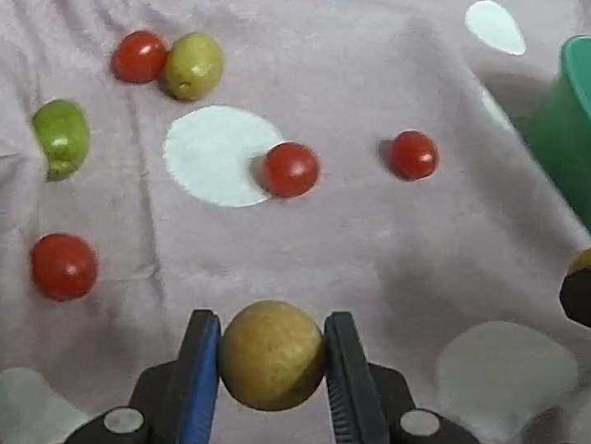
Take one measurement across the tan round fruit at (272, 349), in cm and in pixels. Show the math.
Physical size ≈ 2.6 cm
Edge pixels: (272, 300), (272, 411)
Size in pixels = 411 - 300 = 111 px
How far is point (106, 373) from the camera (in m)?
0.181
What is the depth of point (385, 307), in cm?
22.9
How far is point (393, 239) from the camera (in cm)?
25.6
